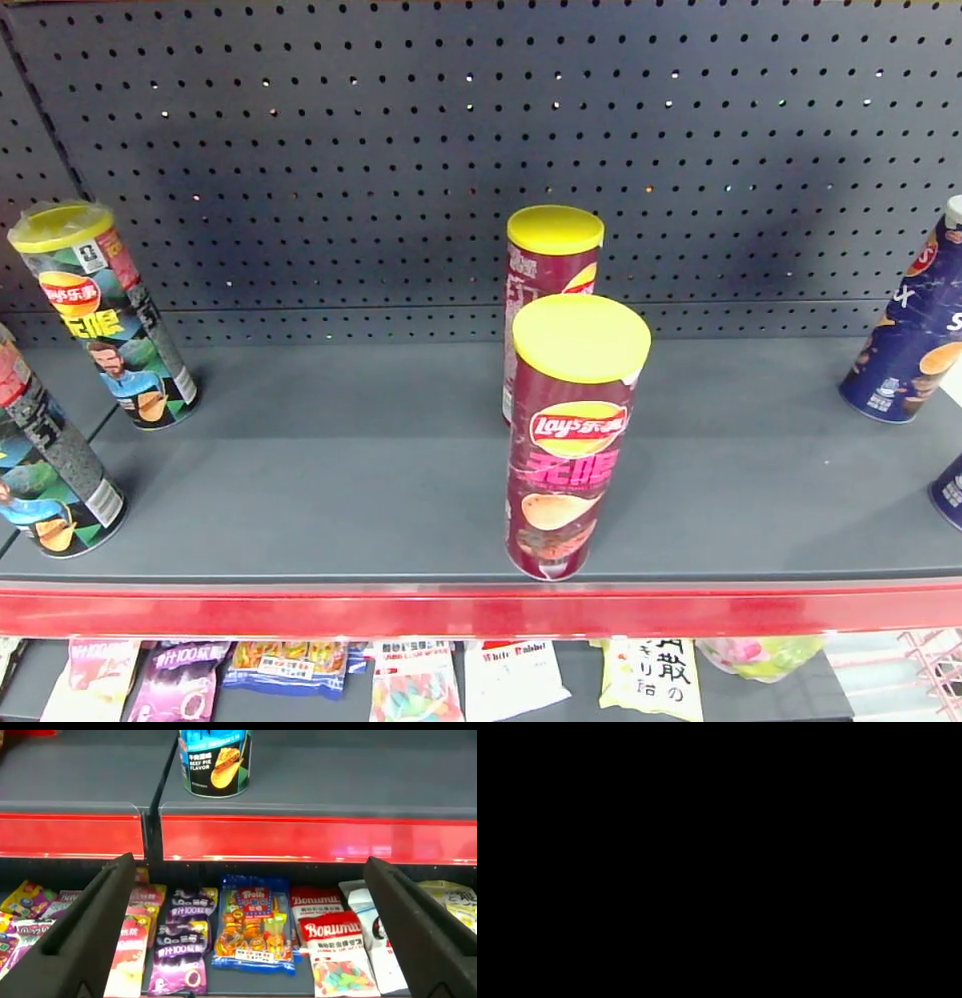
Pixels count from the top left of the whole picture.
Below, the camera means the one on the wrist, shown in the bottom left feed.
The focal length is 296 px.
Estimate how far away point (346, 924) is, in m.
0.597
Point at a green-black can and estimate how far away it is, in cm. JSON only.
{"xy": [212, 752], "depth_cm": 23.2}
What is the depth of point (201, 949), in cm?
57.0
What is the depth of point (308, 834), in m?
0.248
